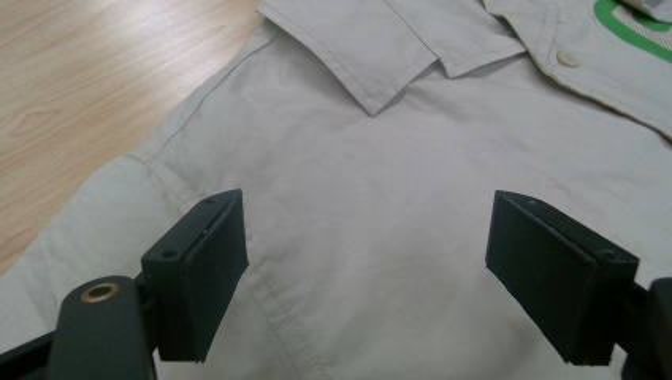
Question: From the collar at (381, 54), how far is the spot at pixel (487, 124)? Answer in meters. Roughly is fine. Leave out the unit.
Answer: 0.06

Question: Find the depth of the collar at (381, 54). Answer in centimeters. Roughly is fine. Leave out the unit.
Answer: 16

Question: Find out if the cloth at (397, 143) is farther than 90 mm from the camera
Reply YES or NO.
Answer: YES.

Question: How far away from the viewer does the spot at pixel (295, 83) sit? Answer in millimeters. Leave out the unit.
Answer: 164

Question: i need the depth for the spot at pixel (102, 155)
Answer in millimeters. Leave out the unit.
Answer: 146

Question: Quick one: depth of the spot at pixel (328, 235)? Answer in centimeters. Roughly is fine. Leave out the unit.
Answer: 13

